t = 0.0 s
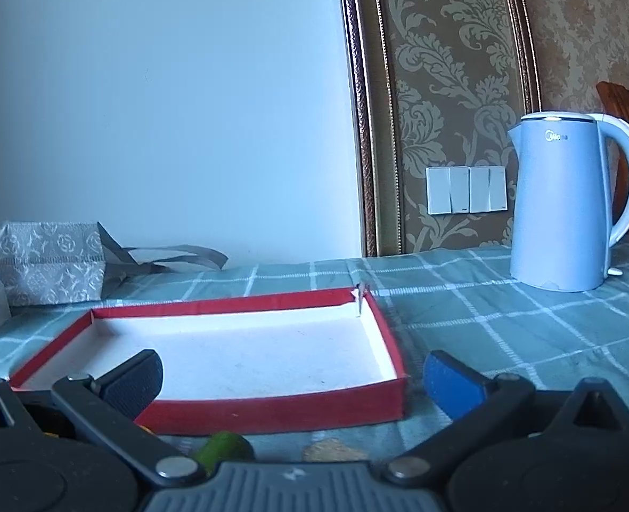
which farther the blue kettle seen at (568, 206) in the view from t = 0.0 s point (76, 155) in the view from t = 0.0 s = Point (76, 155) in the view from t = 0.0 s
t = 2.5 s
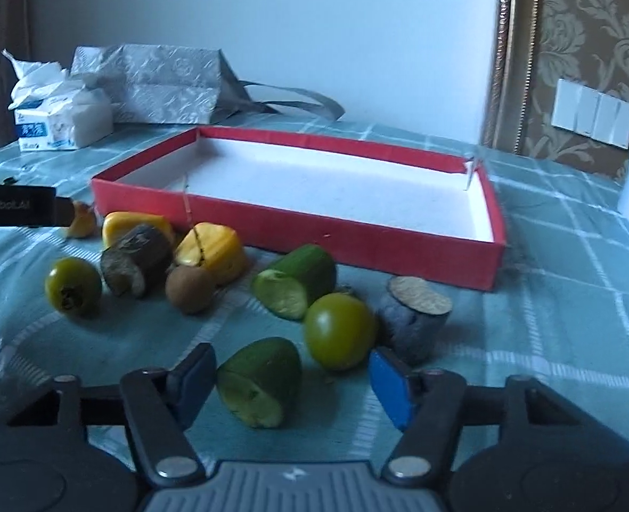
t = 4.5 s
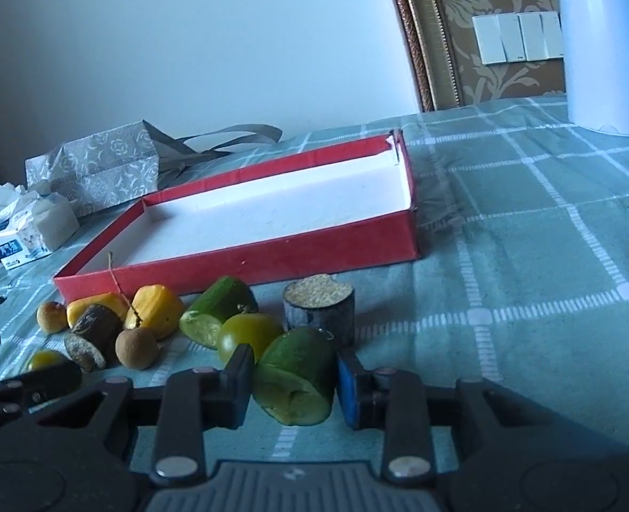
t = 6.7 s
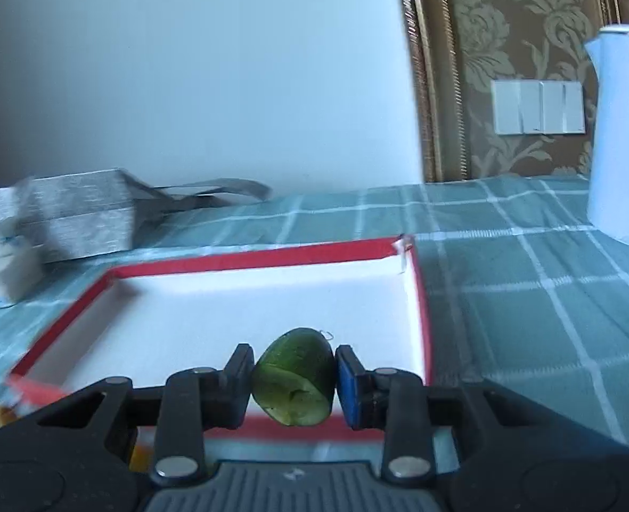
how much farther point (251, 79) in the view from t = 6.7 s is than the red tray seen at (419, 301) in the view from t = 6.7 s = 414 millimetres
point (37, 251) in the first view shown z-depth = 497 millimetres
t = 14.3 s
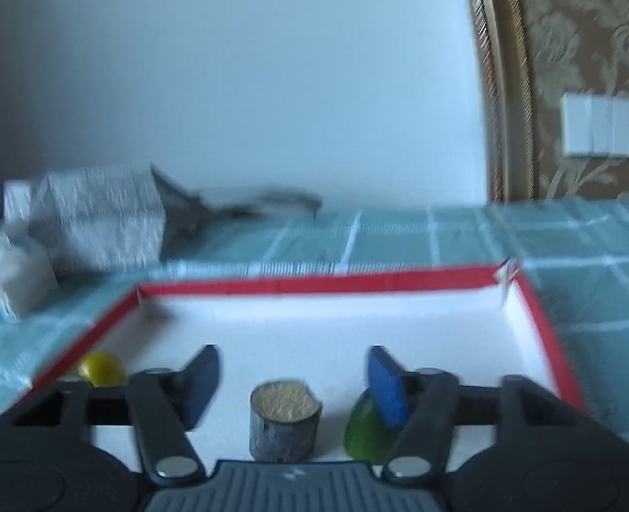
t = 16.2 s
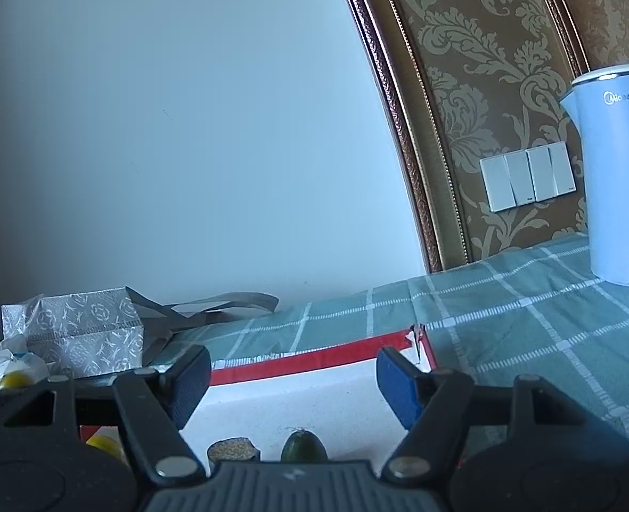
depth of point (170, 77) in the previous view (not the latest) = 662 millimetres
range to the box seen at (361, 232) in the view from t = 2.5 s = 241 millimetres
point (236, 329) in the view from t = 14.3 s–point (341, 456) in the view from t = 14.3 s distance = 149 millimetres
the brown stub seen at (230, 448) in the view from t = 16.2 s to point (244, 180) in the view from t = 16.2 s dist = 578 millimetres
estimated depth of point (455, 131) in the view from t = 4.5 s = 462 millimetres
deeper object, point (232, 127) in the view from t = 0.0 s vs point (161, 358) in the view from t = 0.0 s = Point (232, 127) in the view from t = 0.0 s
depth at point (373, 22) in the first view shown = 646 millimetres
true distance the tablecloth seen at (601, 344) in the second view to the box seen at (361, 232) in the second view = 178 millimetres
